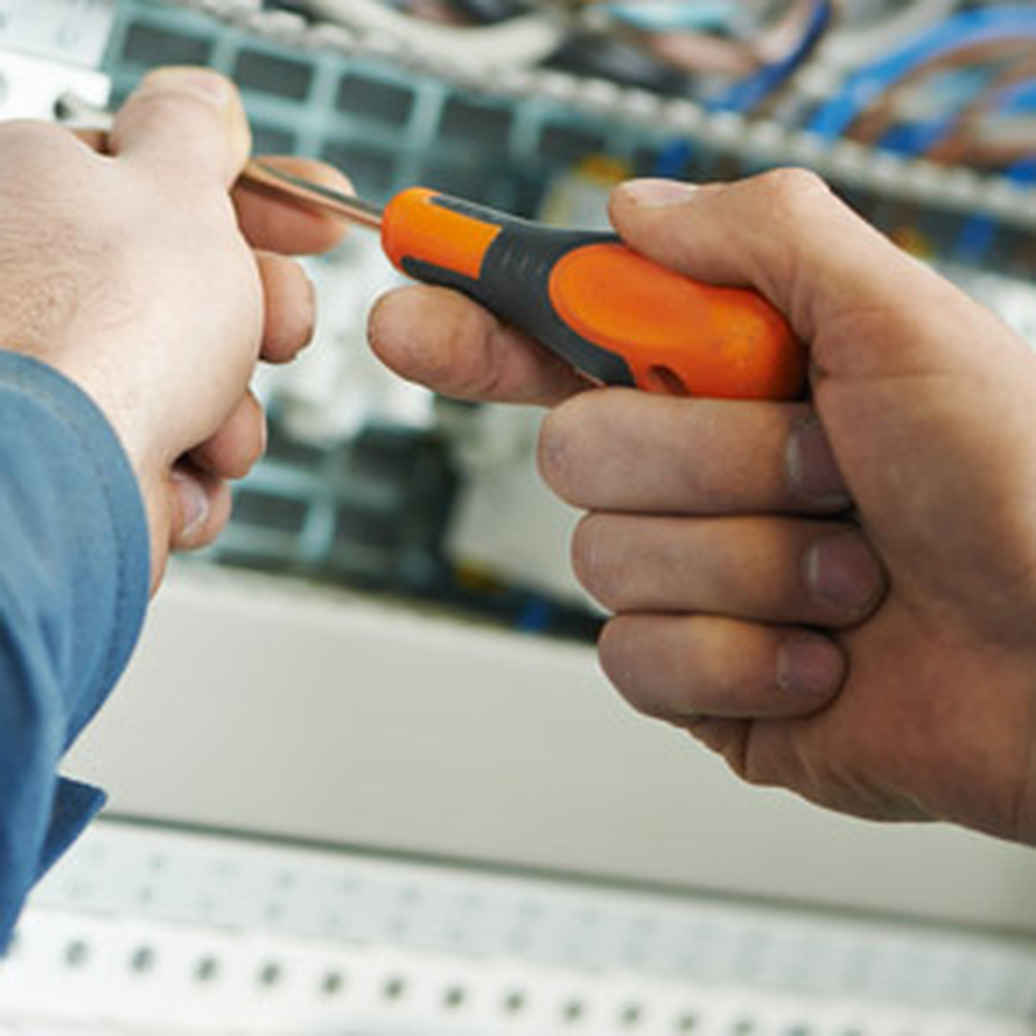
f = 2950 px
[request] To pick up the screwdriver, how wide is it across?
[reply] 2.6 cm
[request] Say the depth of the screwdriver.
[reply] 63.4 cm
